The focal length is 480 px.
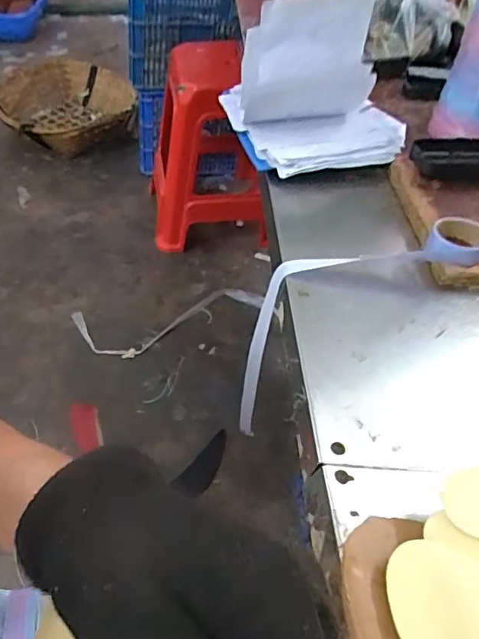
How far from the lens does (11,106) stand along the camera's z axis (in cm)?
209.7

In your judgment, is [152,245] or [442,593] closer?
[442,593]

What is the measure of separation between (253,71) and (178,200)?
893 mm

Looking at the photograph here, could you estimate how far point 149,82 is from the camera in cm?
162.5

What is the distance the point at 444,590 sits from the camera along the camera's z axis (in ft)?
0.972

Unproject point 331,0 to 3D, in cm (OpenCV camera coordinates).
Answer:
(8.4, -34.3, 59.4)

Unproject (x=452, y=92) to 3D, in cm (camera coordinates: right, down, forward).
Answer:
(21.8, -24.6, 62.8)

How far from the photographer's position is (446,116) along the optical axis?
2.098 ft

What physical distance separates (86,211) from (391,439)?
1537 mm

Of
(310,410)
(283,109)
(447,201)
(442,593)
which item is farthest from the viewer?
(283,109)

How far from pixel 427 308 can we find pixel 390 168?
203mm

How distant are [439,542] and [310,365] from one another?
0.161 meters

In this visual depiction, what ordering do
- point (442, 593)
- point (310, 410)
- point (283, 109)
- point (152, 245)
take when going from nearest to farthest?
point (442, 593)
point (310, 410)
point (283, 109)
point (152, 245)

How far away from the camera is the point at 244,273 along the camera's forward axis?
1.503m

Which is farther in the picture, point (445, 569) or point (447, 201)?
point (447, 201)

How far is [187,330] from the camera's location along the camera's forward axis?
134.8 cm

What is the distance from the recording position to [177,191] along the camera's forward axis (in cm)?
148.7

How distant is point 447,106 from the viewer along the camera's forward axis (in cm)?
63.6

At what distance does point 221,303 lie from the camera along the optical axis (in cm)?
145.4

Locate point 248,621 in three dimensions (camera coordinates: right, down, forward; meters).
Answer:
(0.001, 0.076, 0.119)

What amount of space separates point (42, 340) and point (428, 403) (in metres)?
1.143

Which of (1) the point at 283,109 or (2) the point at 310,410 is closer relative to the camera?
(2) the point at 310,410

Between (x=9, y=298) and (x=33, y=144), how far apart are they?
2.558ft
